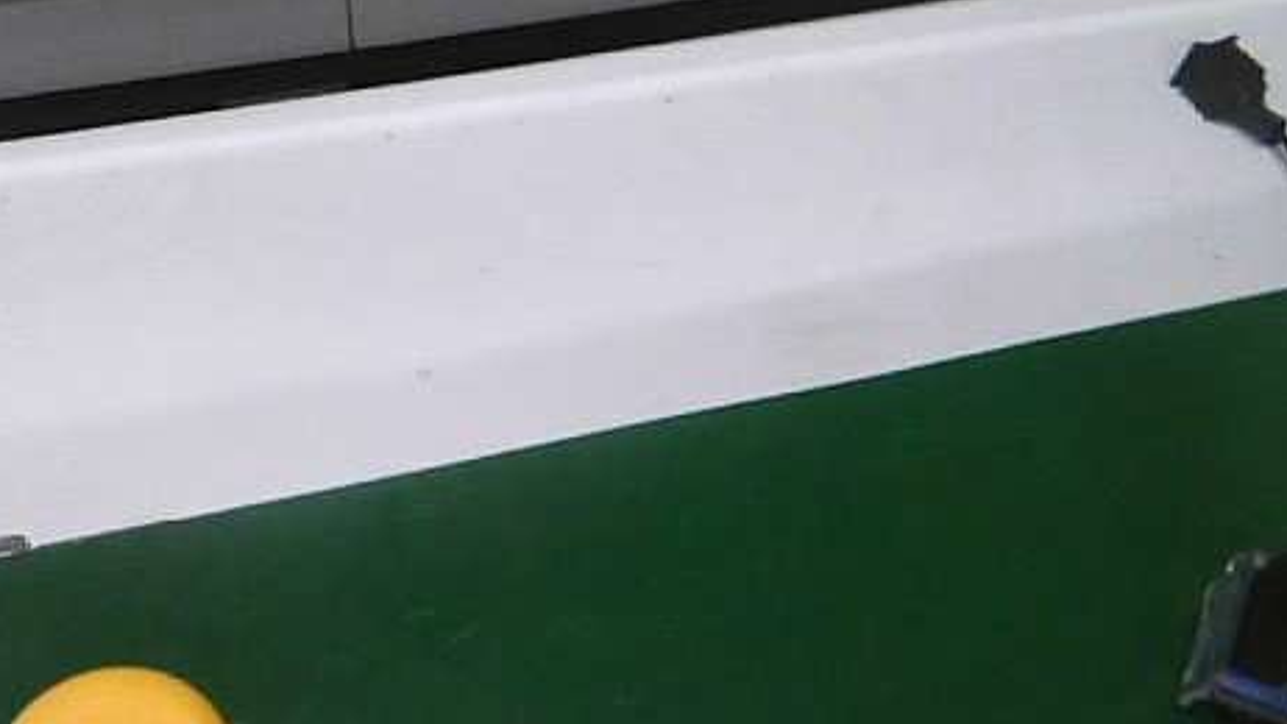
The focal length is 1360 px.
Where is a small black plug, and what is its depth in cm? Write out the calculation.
Position in the image: (1215, 76)
Edges: (1191, 48), (1282, 138)
Size in pixels = sqrt((1282 - 1191)^2 + (138 - 48)^2) = 128 px
Real size: about 4.4 cm
Distance from the camera = focal length * real size / size in pixels = 1360 * 4.4 / 128 = 46.8 cm
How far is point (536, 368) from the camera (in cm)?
42.0
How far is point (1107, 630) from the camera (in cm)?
31.1
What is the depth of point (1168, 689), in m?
0.305
